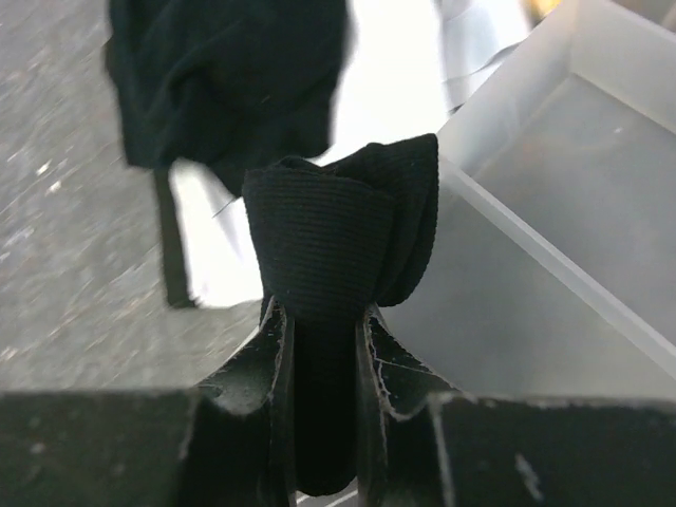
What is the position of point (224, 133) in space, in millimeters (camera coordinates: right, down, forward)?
(-59, -62, 237)

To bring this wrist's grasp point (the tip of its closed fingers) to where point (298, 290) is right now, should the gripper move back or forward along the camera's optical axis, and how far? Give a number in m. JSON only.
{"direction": "back", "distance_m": 0.035}

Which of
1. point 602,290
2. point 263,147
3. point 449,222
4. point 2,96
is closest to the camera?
point 602,290

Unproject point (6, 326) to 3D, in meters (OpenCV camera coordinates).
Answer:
(-0.249, 0.055, 0.339)

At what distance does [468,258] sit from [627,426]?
0.180 meters

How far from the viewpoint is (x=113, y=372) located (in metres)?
0.286

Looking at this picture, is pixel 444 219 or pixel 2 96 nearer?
pixel 444 219

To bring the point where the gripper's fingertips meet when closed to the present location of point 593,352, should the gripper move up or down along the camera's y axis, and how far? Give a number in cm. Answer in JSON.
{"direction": "down", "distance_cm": 2.2}

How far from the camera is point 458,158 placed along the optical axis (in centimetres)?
21.4

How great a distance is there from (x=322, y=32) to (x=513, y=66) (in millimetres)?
95

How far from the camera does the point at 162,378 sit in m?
0.270

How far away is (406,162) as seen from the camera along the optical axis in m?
0.129

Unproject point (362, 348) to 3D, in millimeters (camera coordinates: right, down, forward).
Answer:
(5, 20, 99)

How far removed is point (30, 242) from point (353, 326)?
1.091ft

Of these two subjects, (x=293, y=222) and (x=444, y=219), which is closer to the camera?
(x=293, y=222)

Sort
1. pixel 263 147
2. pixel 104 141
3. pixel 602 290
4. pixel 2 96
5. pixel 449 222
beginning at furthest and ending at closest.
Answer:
pixel 2 96
pixel 104 141
pixel 263 147
pixel 449 222
pixel 602 290

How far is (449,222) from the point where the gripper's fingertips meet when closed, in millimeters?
91

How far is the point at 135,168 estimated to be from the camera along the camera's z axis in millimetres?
308

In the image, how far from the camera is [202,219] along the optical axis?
269mm

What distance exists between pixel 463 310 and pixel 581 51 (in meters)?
0.126

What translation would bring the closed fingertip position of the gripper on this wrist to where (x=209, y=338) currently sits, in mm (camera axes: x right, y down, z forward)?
(-71, 31, 111)

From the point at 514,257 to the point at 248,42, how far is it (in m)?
0.166

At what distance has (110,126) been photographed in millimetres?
327

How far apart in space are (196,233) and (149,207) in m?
0.052

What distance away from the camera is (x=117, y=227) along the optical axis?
1.004 ft

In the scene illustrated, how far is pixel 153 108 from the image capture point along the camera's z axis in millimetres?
248

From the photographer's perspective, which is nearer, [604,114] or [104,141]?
[604,114]
